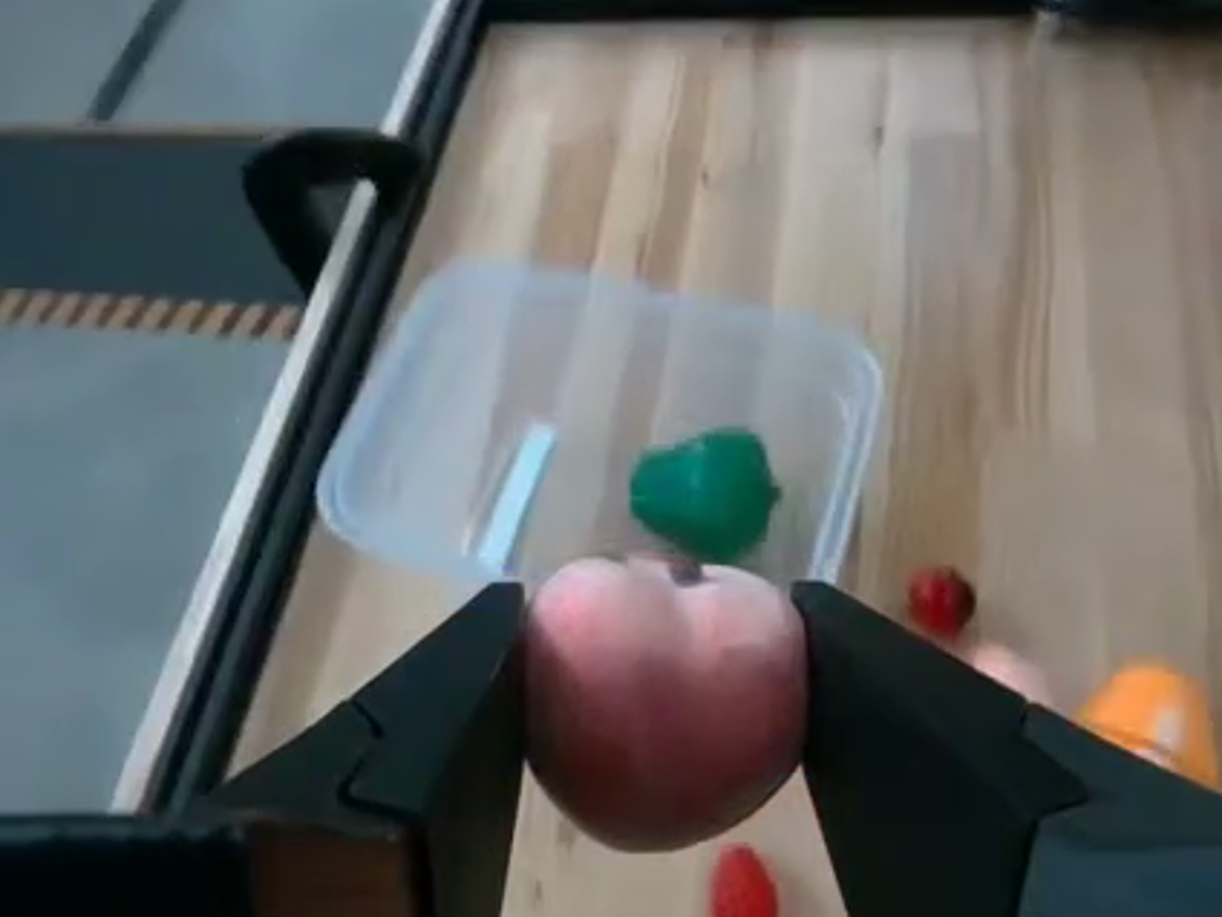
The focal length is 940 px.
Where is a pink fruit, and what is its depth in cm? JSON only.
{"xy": [661, 638], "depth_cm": 9.1}
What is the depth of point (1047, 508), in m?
0.362
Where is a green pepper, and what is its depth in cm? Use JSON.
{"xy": [701, 488], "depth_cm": 34.4}
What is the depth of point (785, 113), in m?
0.488
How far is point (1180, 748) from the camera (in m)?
0.284
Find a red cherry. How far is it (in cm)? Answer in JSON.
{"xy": [943, 601], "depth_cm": 33.3}
